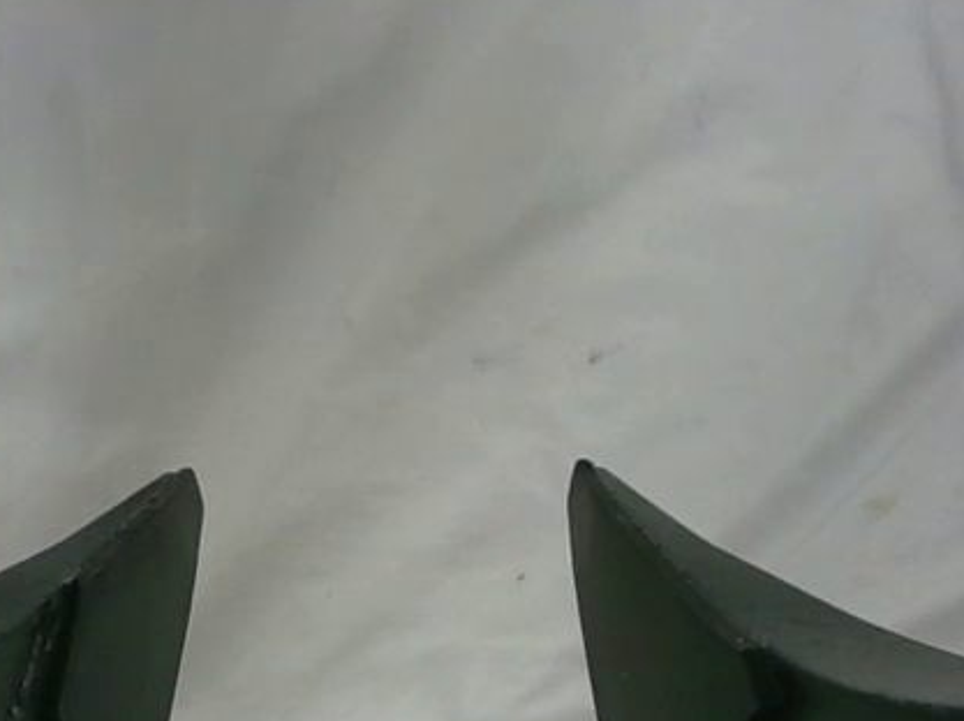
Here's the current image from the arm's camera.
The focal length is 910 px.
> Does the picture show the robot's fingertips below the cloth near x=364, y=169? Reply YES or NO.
YES
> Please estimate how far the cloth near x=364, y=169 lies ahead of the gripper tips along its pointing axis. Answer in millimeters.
about 109 mm
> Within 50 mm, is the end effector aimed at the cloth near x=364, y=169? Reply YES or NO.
YES
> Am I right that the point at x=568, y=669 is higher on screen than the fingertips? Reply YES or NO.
NO
